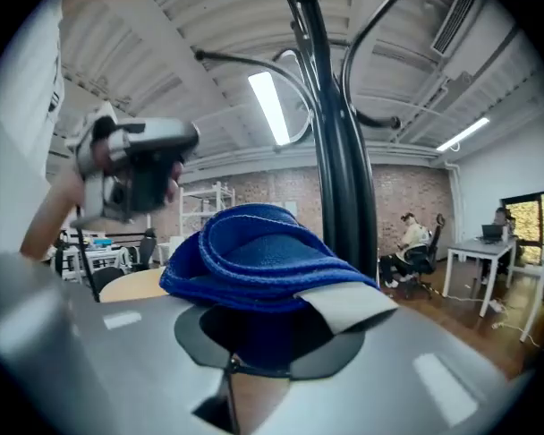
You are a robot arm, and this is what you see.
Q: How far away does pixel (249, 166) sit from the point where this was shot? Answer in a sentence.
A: The distance between the lens and pixel (249, 166) is 266 cm.
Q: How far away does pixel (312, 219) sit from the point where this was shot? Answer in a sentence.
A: The distance between the lens and pixel (312, 219) is 238 cm.
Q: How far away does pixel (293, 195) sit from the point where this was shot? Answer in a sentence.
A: The distance between the lens and pixel (293, 195) is 247 cm.
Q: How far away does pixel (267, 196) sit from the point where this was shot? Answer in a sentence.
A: The distance between the lens and pixel (267, 196) is 258 cm.
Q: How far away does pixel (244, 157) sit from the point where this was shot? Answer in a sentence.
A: The distance between the lens and pixel (244, 157) is 242 cm.
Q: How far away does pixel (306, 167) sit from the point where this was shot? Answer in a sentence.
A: The distance between the lens and pixel (306, 167) is 245 cm.
